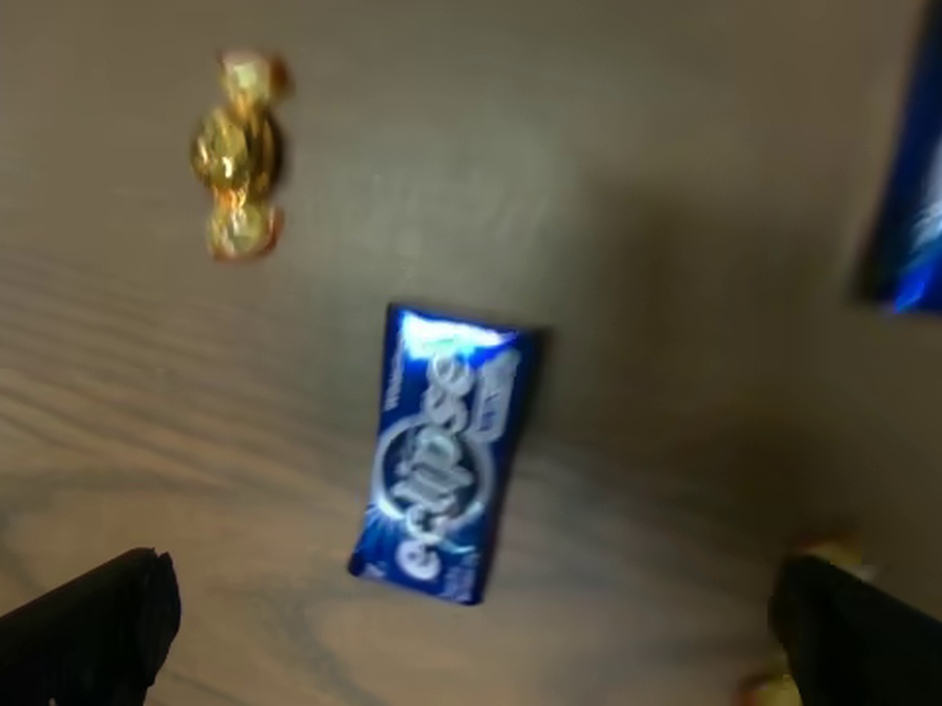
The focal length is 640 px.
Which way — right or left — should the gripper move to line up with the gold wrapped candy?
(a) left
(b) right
a
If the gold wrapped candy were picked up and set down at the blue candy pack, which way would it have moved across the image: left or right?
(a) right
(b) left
a
